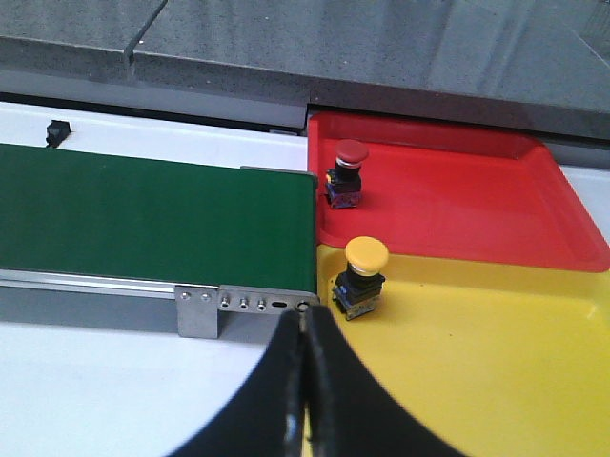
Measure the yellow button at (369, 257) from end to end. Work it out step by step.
Physical size ≈ 3.6 cm
Endpoints: (351, 239), (380, 268)
Size in pixels = sqrt((380 - 351)^2 + (268 - 239)^2) = 41 px
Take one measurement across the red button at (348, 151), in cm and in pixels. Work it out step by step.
Physical size ≈ 3.5 cm
Endpoints: (335, 151), (368, 151)
Size in pixels = 368 - 335 = 33 px
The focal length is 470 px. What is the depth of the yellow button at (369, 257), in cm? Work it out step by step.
Distance = focal length * physical size / size in pixels = 470 * 3.6 / 41 = 41.3 cm
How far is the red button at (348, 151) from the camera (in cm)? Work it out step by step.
Distance = focal length * physical size / size in pixels = 470 * 3.5 / 33 = 49.8 cm
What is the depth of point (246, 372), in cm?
39.0
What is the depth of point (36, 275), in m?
0.357
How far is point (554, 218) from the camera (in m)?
0.568
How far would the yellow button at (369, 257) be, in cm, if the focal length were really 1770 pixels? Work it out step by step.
Distance = focal length * physical size / size in pixels = 1770 * 3.6 / 41 = 155.4 cm
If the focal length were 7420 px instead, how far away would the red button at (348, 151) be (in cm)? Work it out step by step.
Distance = focal length * physical size / size in pixels = 7420 * 3.5 / 33 = 787.0 cm
